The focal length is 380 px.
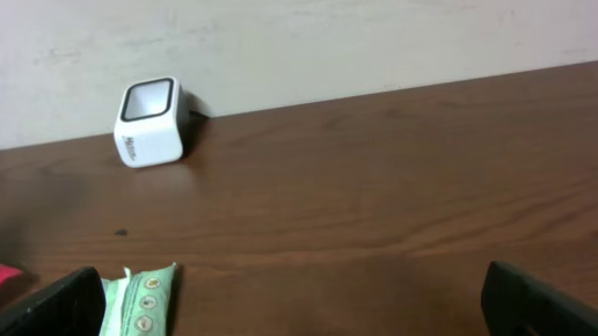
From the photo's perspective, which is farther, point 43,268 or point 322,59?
point 322,59

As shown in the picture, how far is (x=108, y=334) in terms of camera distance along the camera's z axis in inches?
11.09

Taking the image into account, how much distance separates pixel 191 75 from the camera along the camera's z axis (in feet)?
1.936

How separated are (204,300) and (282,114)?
348mm

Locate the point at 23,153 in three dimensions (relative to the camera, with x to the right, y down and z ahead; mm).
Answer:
(-483, -25, 638)

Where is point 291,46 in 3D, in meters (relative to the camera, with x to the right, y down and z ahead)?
(-0.012, -0.182, 0.562)

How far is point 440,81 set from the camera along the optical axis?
0.588 metres

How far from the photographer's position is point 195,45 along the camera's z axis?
0.563 meters

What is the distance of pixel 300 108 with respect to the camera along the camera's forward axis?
597mm

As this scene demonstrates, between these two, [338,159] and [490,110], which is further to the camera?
[490,110]

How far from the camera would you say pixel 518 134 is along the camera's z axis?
434 millimetres

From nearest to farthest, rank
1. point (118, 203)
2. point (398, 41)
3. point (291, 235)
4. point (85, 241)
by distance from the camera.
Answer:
point (291, 235) < point (85, 241) < point (118, 203) < point (398, 41)

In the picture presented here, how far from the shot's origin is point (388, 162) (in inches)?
16.93

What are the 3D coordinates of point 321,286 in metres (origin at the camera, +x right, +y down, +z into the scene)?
(0.018, 0.094, 0.299)

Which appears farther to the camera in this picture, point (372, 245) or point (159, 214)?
point (159, 214)

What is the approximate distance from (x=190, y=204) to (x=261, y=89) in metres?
0.250

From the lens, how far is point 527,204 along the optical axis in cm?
33.8

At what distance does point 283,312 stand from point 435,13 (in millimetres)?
459

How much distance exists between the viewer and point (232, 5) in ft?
1.744

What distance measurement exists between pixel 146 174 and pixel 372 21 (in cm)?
38.3

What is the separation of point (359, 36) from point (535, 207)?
33.7 cm

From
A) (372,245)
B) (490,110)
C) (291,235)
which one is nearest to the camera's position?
(372,245)

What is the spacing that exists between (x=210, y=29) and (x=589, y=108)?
50.7 centimetres
